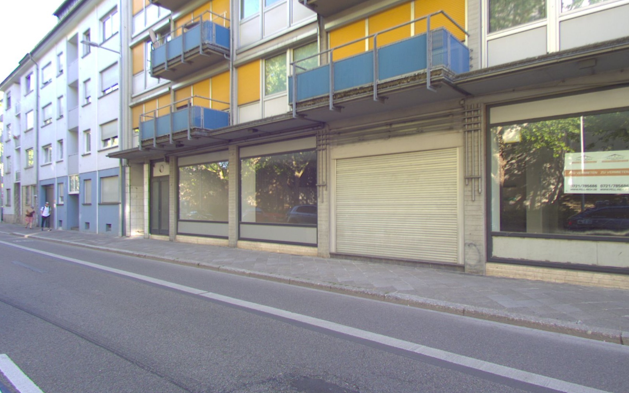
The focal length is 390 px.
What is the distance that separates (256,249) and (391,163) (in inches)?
212

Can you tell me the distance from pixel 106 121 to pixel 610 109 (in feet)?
68.7

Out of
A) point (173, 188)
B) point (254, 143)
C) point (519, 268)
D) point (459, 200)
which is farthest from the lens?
point (173, 188)

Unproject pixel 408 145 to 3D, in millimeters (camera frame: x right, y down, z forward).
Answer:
(2152, -1151, 9030)

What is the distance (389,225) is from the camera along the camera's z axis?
933 centimetres

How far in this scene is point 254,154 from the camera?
12.6 m

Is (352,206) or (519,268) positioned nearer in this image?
(519,268)

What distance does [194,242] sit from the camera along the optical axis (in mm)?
14714

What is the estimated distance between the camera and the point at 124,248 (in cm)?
1451

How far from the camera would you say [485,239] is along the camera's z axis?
7.78 metres

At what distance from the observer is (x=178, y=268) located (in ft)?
33.7

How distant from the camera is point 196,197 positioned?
53.9 feet

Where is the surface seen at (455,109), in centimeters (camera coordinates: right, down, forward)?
(300, -179, 835)

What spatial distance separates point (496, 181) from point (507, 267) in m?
1.72

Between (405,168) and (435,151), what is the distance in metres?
0.79

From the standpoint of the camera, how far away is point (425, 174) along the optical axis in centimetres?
876

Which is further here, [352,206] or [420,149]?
[352,206]

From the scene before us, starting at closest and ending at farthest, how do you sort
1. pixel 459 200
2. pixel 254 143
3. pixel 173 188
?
pixel 459 200, pixel 254 143, pixel 173 188

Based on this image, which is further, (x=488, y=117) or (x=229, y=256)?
(x=229, y=256)

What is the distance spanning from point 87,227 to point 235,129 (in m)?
15.6

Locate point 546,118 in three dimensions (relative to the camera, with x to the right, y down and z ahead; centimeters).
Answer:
(424, -138, 720)

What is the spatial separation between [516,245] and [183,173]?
12.6 metres

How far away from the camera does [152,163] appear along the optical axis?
16982 mm
